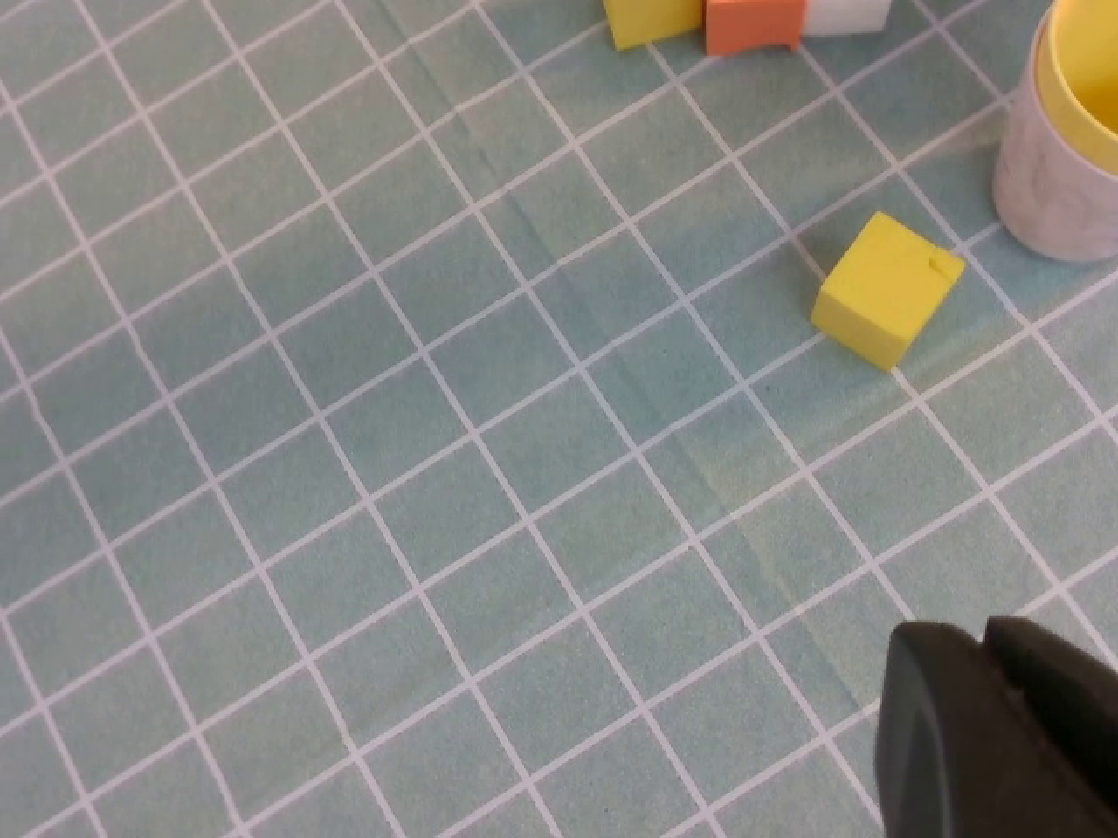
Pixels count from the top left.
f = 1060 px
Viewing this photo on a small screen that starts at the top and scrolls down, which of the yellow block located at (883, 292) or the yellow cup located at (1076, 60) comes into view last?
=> the yellow block
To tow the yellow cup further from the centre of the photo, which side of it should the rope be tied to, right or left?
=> right
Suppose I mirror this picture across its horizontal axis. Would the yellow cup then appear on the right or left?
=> right
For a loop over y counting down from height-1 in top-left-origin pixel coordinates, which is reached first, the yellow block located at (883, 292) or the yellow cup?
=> the yellow block
